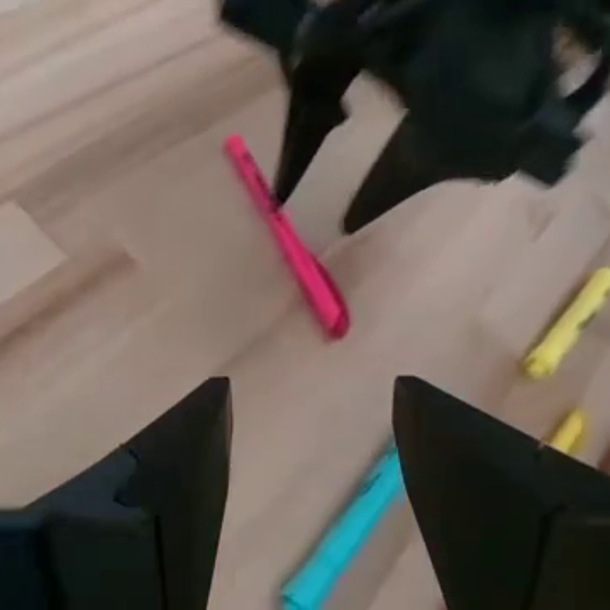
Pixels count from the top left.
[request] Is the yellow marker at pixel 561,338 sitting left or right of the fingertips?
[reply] right
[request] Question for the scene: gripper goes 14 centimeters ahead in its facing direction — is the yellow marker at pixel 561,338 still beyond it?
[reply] yes
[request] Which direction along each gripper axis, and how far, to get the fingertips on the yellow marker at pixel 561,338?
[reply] right: 18.7 centimeters, down: 8.8 centimeters and forward: 24.3 centimeters
